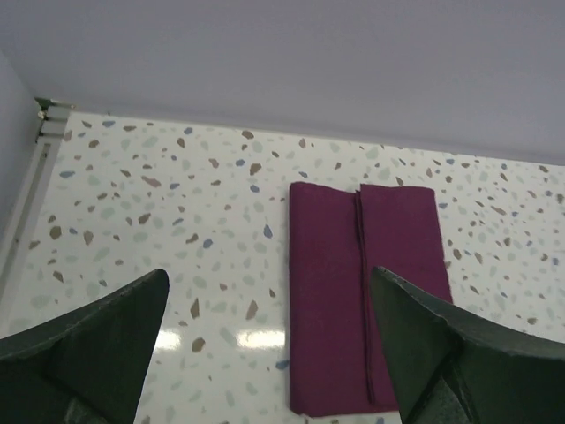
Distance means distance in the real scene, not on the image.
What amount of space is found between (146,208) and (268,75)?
0.257 meters

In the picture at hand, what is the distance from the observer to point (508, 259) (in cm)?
58.4

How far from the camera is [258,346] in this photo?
0.444m

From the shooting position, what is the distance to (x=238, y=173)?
542mm

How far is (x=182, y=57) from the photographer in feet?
1.516

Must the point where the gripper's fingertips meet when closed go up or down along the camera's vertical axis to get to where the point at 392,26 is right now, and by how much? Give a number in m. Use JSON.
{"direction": "up", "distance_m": 0.259}

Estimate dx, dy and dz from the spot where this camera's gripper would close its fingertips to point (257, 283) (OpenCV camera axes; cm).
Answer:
(-3.5, 7.0, 33.0)

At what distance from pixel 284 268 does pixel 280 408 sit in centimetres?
17.7

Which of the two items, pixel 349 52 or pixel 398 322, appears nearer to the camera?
pixel 398 322

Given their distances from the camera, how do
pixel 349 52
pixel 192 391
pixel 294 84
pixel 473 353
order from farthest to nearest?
pixel 294 84 → pixel 349 52 → pixel 192 391 → pixel 473 353

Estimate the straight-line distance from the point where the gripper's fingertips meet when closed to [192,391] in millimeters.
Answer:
337

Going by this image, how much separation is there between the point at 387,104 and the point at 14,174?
559 mm

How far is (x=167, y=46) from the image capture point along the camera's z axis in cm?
44.4

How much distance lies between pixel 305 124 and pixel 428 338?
541mm

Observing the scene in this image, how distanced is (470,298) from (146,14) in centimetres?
60.1

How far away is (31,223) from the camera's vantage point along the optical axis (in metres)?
0.449

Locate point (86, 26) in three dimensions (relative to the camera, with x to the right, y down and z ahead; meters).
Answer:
(-0.247, -0.230, 0.416)

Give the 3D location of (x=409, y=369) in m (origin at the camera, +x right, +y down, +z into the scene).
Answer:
(0.037, 0.047, 0.103)

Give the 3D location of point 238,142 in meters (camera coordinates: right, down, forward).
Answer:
(-0.081, -0.119, 0.567)

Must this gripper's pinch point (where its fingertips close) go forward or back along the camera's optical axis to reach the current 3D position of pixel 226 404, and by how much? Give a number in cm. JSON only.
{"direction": "forward", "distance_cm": 26.2}

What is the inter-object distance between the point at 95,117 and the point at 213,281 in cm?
31.8

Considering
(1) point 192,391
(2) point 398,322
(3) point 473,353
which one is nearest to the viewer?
(3) point 473,353

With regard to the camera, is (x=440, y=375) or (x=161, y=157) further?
(x=161, y=157)

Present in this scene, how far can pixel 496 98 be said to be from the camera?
0.545 metres

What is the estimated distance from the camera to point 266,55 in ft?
1.510

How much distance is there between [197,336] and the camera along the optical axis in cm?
43.4
